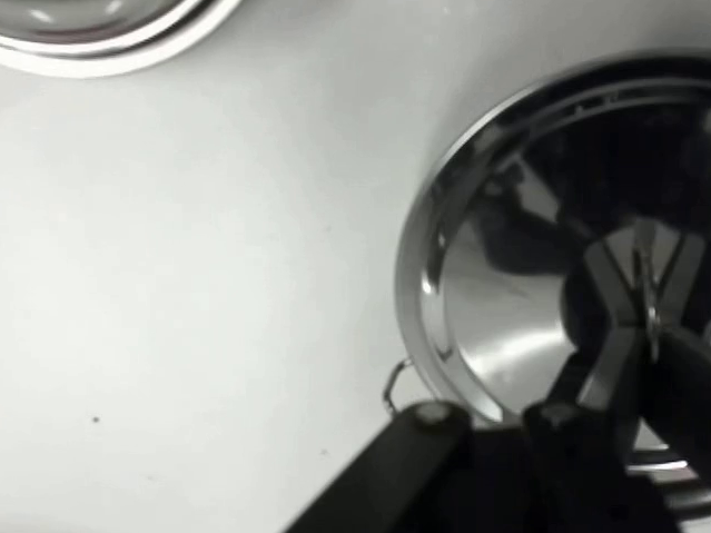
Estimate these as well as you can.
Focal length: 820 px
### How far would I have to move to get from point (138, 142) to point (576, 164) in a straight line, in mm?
110 millimetres

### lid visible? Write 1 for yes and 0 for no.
1

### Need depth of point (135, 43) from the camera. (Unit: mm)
190 millimetres

